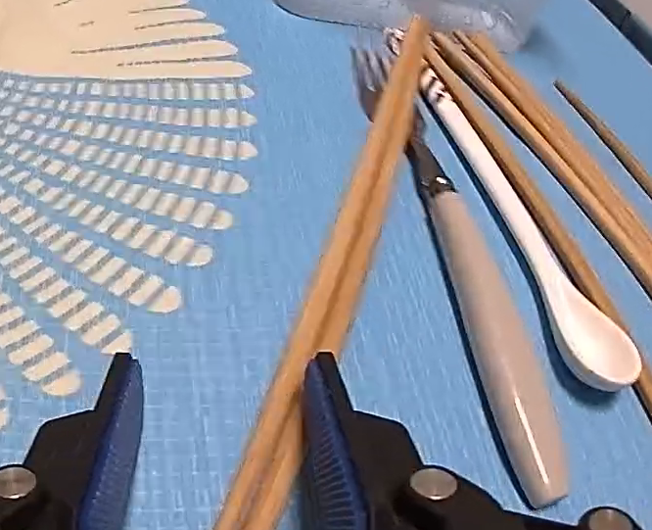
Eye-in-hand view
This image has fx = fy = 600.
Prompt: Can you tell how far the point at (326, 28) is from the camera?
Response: 25.8 centimeters, roughly.

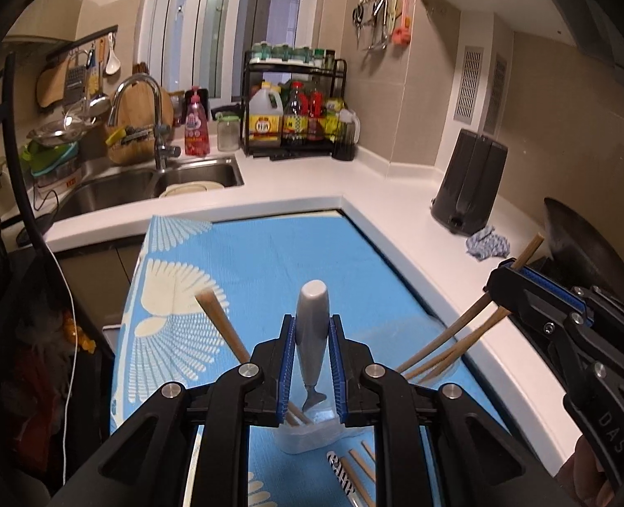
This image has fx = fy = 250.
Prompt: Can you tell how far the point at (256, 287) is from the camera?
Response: 41.1 centimeters, roughly.

